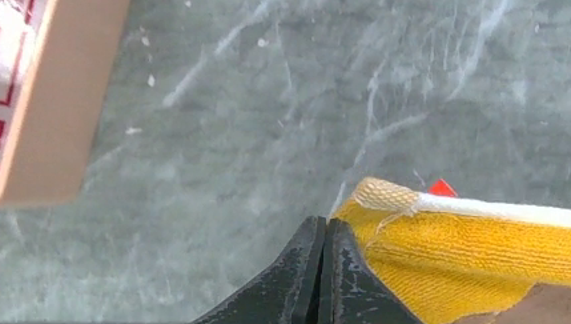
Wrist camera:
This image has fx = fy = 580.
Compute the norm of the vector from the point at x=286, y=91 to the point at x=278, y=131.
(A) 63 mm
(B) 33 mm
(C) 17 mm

C

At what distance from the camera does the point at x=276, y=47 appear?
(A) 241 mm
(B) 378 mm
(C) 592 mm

A

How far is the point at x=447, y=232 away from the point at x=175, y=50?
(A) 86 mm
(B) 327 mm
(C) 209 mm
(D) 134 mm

D

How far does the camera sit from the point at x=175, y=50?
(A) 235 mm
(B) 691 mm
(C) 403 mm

A

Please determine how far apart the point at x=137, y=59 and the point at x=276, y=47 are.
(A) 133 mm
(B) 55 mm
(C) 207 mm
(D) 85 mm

B

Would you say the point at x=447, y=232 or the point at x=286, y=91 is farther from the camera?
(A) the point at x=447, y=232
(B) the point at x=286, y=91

B

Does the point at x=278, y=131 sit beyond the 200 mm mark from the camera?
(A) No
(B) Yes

B

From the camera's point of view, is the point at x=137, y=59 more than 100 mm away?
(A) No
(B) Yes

B

